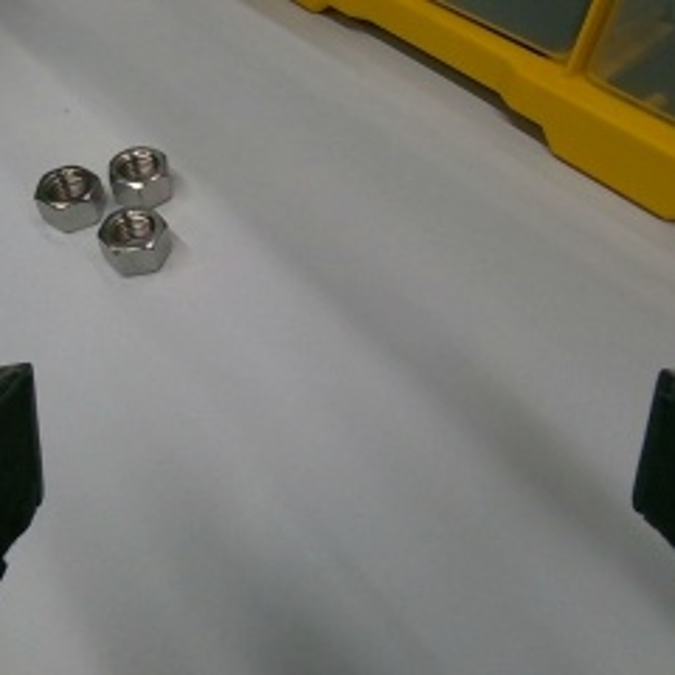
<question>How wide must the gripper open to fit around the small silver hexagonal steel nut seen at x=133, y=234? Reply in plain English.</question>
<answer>roughly 0.023 m</answer>
